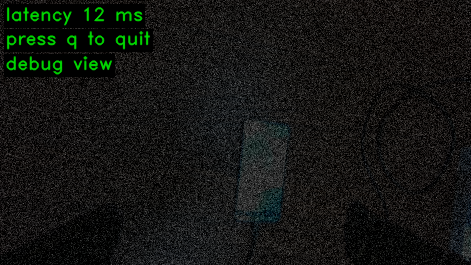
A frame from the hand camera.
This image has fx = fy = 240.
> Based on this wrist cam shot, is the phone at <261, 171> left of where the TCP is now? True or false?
False.
